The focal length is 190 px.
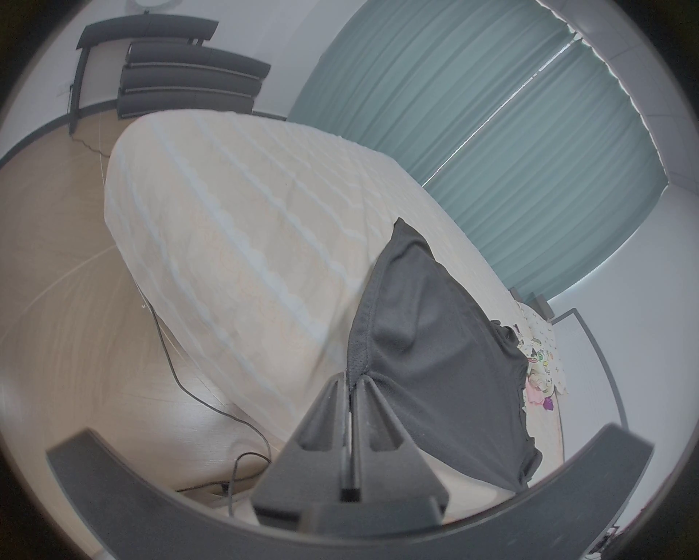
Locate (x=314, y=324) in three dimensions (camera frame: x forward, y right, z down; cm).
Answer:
(16.6, -3.0, 4.0)

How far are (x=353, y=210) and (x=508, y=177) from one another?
1.679m

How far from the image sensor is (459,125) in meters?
1.119

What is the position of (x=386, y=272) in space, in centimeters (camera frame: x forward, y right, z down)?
(24.6, 5.0, -1.0)

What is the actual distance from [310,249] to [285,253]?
0.034 meters

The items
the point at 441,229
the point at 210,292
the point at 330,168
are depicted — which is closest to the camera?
the point at 210,292

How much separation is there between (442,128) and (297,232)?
5.794ft

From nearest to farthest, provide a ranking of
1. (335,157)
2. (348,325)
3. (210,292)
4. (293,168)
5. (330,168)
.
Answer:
1. (210,292)
2. (348,325)
3. (293,168)
4. (330,168)
5. (335,157)

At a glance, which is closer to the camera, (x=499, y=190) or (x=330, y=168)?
(x=330, y=168)

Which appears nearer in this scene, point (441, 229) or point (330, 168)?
point (330, 168)

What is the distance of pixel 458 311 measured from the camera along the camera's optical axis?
32.7cm

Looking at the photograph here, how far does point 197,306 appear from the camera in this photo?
0.492ft

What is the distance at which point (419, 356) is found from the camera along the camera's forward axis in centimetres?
20.4

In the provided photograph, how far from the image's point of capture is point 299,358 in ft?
0.488

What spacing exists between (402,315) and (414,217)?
1.431 ft

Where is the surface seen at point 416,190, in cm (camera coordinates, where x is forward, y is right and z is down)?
(93.1, 37.1, -48.3)

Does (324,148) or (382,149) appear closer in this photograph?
(324,148)

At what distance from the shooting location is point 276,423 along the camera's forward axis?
18.1 cm

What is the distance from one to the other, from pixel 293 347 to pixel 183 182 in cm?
21.2

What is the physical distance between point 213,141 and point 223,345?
29.5cm

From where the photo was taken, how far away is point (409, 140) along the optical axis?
137.9cm

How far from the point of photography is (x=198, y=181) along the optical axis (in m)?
0.164

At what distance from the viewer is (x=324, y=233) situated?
24.2 cm
